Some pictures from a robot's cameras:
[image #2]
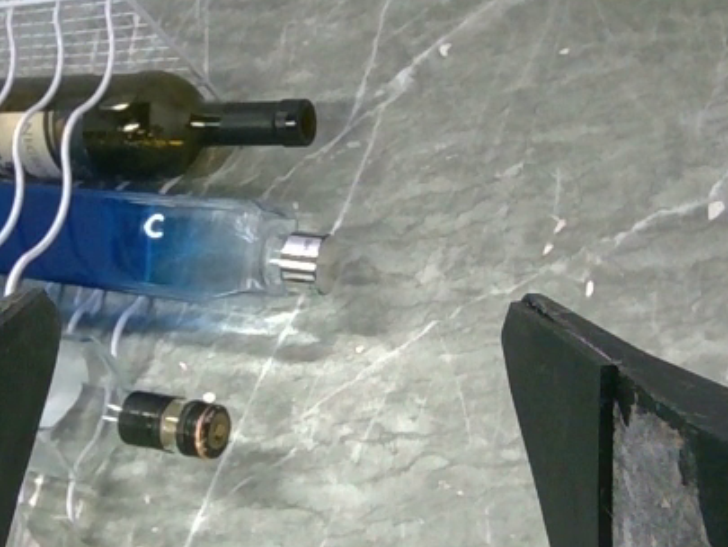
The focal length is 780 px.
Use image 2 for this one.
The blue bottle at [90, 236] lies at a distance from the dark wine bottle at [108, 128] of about 3.0 inches.
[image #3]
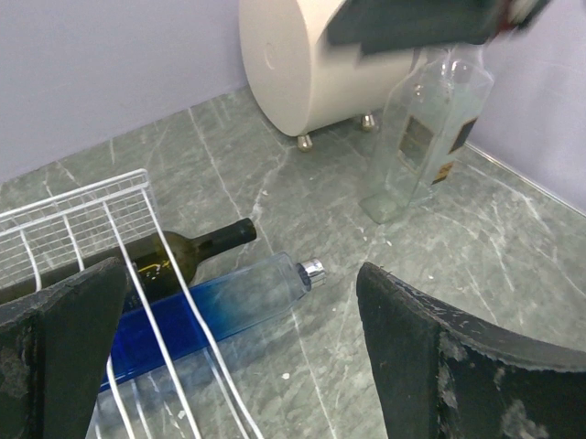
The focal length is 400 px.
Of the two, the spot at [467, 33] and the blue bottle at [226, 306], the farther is the blue bottle at [226, 306].
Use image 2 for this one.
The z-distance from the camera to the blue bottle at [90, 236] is 17.8 inches.
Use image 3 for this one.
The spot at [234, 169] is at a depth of 24.1 inches.
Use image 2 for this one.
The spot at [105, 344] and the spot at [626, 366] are 17.8 inches apart.
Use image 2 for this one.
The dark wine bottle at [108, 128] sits 19.0 inches from the camera.
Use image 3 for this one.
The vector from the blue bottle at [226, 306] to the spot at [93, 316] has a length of 11.0 inches.
